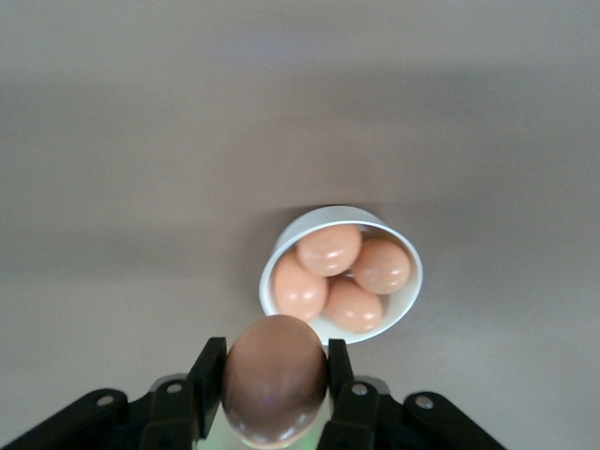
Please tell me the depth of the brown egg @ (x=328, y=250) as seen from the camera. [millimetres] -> 245 mm
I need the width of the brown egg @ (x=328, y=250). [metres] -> 0.046 m
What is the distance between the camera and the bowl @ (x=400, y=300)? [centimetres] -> 28.2 cm
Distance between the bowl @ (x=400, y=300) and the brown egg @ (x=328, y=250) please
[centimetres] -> 8.1 cm
